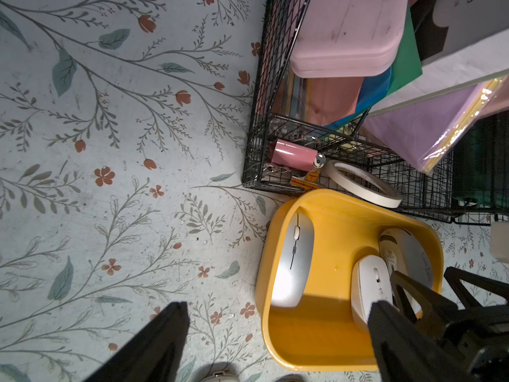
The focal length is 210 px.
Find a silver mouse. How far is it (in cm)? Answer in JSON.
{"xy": [298, 248], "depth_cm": 24.0}
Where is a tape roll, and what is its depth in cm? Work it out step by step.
Pixel: (387, 199)
Edges: (325, 165), (399, 202)
Size in the image = sqrt((399 - 325)^2 + (202 - 165)^2) = 83 px
Real size ≈ 8.6 cm
Distance = focal length * real size / size in the image = 210 * 8.6 / 83 = 21.8 cm
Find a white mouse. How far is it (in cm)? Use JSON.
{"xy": [370, 288], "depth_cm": 28.3}
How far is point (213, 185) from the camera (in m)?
0.240
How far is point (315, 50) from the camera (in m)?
0.165
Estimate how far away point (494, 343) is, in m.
0.147
